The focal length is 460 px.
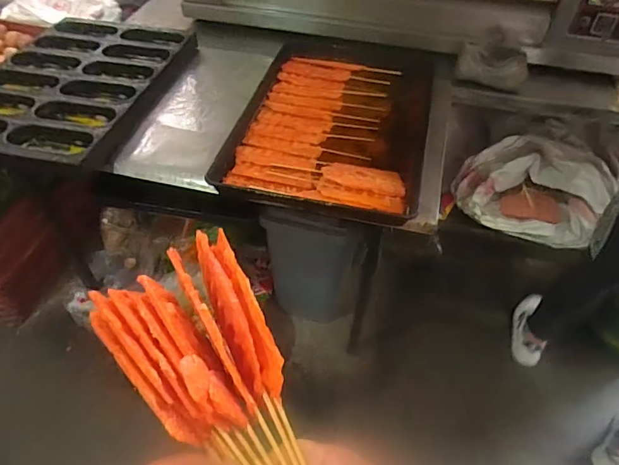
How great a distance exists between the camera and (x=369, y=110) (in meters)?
1.082

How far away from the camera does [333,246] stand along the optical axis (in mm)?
1353

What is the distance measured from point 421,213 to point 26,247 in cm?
121.8

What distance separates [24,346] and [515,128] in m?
1.738

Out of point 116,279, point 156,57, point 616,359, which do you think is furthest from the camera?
point 116,279

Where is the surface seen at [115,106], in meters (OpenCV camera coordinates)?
(-0.438, -0.284, 1.039)

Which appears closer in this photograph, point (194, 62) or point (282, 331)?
point (194, 62)

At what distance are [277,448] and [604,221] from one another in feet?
3.266

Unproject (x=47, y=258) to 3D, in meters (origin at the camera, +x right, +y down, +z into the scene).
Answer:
(-0.857, 0.084, 1.510)

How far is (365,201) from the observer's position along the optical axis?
2.900 ft

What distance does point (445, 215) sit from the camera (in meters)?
1.627

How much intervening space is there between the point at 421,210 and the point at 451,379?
3.593ft

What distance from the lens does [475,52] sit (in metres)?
1.192

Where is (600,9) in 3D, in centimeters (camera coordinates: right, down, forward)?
(73.3, -56.1, 116.2)

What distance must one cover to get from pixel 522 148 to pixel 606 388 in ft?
2.640

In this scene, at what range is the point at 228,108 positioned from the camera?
3.722 ft

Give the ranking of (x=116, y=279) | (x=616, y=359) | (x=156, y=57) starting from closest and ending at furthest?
(x=156, y=57) < (x=616, y=359) < (x=116, y=279)

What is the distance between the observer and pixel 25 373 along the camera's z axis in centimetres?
133.2

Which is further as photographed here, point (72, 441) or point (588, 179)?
point (588, 179)

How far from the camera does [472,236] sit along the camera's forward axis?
1659mm

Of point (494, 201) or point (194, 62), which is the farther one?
point (494, 201)

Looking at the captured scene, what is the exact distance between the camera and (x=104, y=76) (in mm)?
1127

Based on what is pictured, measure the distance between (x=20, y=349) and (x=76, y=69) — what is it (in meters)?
0.823
